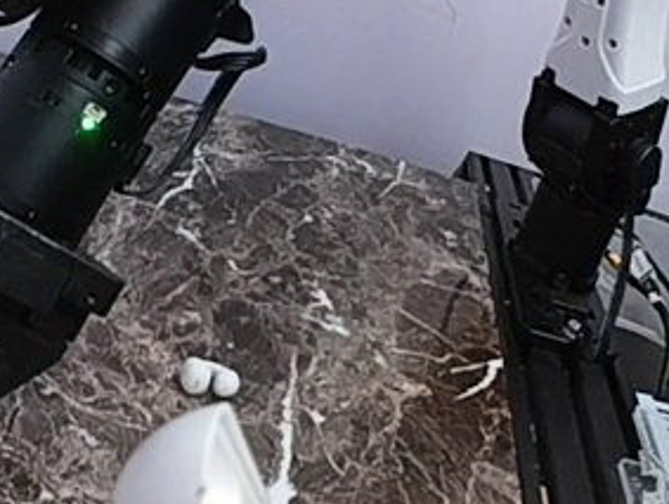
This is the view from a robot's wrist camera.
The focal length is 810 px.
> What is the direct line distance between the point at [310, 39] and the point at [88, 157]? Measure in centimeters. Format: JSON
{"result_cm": 50.9}
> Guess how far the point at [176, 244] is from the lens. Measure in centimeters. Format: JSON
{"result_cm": 46.9}
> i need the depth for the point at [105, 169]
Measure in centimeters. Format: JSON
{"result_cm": 25.7}
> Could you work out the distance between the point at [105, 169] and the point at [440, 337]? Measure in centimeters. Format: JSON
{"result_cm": 25.6}
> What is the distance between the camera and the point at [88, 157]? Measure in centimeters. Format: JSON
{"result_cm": 24.9}
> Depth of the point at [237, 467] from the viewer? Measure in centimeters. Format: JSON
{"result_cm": 9.2}
